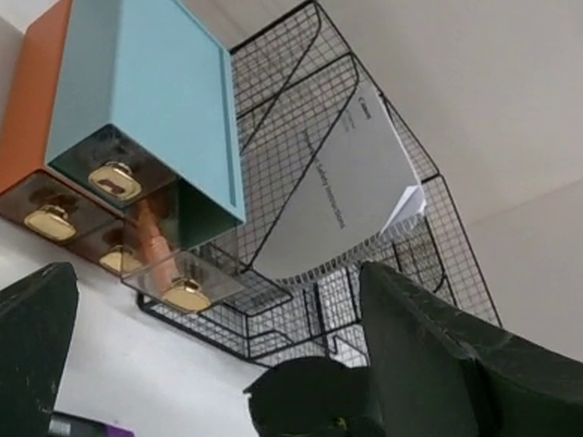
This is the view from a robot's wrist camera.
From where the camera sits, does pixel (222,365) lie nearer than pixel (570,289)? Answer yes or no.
Yes.

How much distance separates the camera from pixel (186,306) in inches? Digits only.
18.1

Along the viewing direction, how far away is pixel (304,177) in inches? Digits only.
27.2

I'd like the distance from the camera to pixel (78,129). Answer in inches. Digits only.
16.1

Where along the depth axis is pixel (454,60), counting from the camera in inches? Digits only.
33.3

